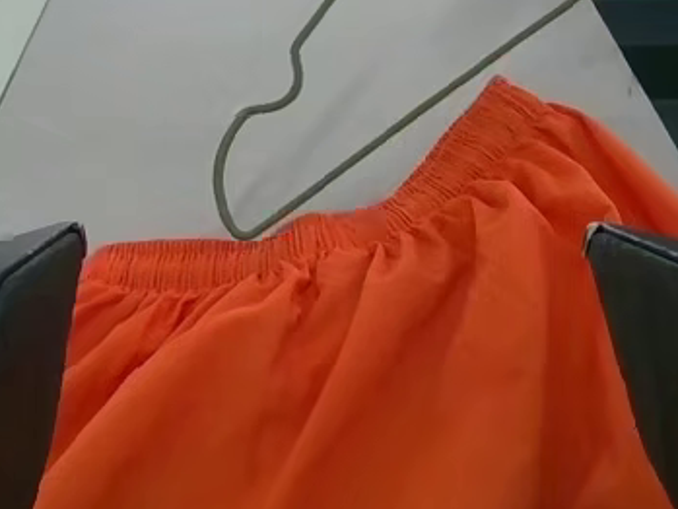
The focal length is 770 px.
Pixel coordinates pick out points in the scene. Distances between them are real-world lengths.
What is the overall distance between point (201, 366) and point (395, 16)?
0.291m

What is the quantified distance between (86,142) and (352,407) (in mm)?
282

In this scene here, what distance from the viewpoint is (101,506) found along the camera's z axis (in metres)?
0.257

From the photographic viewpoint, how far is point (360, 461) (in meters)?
0.249

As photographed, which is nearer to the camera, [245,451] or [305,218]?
[245,451]

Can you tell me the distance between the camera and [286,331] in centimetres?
28.6

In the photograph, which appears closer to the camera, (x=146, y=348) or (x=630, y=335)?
(x=630, y=335)

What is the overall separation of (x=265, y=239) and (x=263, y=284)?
0.101 ft

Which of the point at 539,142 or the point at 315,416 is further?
the point at 539,142

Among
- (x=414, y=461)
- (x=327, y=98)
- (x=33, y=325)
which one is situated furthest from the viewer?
(x=327, y=98)

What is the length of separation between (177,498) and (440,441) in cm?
9.0

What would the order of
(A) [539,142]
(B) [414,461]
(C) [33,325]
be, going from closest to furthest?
(C) [33,325] < (B) [414,461] < (A) [539,142]

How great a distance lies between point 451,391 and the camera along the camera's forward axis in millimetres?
256

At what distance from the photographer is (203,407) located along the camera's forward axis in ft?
0.896

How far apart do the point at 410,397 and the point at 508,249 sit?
2.60 inches

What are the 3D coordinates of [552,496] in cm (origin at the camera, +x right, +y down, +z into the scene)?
(6.1, 7.0, 23.0)

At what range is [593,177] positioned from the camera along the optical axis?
1.028 feet

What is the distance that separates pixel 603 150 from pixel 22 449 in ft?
0.926

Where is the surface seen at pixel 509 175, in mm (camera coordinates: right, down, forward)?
(69, -32, 320)

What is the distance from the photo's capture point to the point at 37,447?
0.270 ft

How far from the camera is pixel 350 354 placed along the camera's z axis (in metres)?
0.266

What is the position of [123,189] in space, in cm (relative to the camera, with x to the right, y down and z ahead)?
(-12.1, -3.6, 41.5)

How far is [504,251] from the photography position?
284 mm
